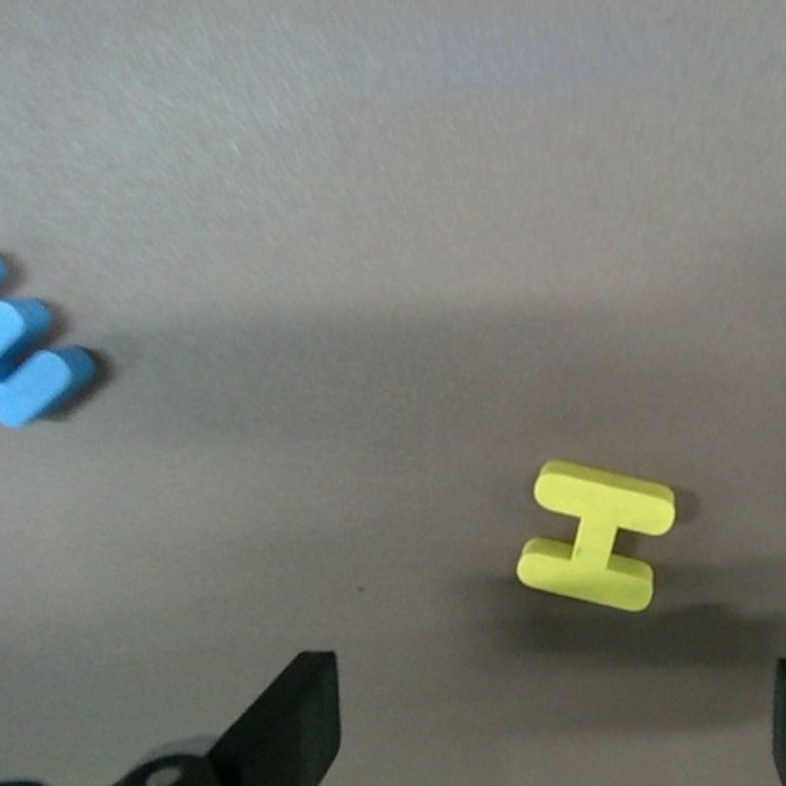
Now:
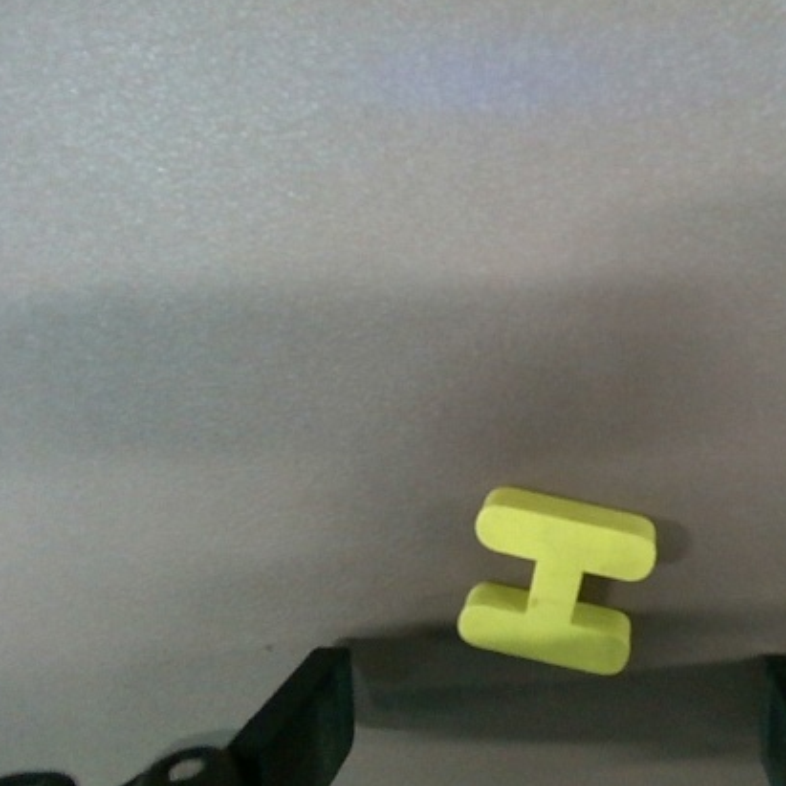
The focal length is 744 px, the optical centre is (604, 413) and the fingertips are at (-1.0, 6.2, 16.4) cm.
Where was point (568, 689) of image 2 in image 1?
[603, 621]
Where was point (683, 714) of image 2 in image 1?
[695, 644]
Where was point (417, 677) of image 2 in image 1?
[482, 612]
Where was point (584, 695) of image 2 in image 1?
[615, 625]
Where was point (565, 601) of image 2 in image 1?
[603, 550]
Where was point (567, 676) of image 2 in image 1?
[601, 611]
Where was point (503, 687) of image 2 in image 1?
[551, 619]
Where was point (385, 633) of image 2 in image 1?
[458, 576]
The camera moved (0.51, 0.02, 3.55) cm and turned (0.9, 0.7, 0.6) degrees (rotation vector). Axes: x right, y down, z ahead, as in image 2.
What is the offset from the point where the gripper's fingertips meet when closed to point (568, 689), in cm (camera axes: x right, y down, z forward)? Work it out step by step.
In image 1: (603, 621)
Lens distortion: small
Corrected for the turn = (603, 621) rotated by (-0.9, -0.7, -0.6) degrees = (596, 634)
Disparity in y = 634 − 689 = -55 px
Pixels from centre = 634 − 413 = 221 px
Depth = (focal length × move down − pixels from centre × move ahead) ÷ disparity = (744 × 0.02 − 221 × 3.55) ÷ (-55) = (14.88 − 784.55) ÷ (-55) = -769.67 ÷ (-55) = 14.0 cm
Right of the camera = (x − centre x) × depth ÷ focal length = (568 − 604) × 14.0 ÷ 744 = -0.7 cm
Down from the camera = (y − centre y) × depth ÷ focal length = (689 − 413) × 14.0 ÷ 744 = 5.2 cm
From the fingertips = (right, down, depth) − fingertips = (-0.7, 5.2, 14.0) − (-1.0, 6.2, 16.4) = (0.3, -1.0, -2.4) cm
Between the fingers? maybe
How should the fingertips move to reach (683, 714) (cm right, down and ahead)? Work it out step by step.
In image 1: (695, 644)
Lens distortion: small
Corrected for the turn = (695, 644) rotated by (-0.9, -0.7, -0.6) degrees = (689, 656)
Disparity in y = 656 − 714 = -58 px
Pixels from centre = 656 − 413 = 243 px
Depth = (focal length × move down − pixels from centre × move ahead) ÷ disparity = (744 × 0.02 − 243 × 3.55) ÷ (-58) = (14.88 − 862.65) ÷ (-58) = -847.77 ÷ (-58) = 14.6 cm
Right of the camera = (x − centre x) × depth ÷ focal length = (683 − 604) × 14.6 ÷ 744 = 1.6 cm
Down from the camera = (y − centre y) × depth ÷ focal length = (714 − 413) × 14.6 ÷ 744 = 5.9 cm
From the fingertips = (right, down, depth) − fingertips = (1.6, 5.9, 14.6) − (-1.0, 6.2, 16.4) = (2.6, -0.3, -1.8) cm
Between the fingers? maybe
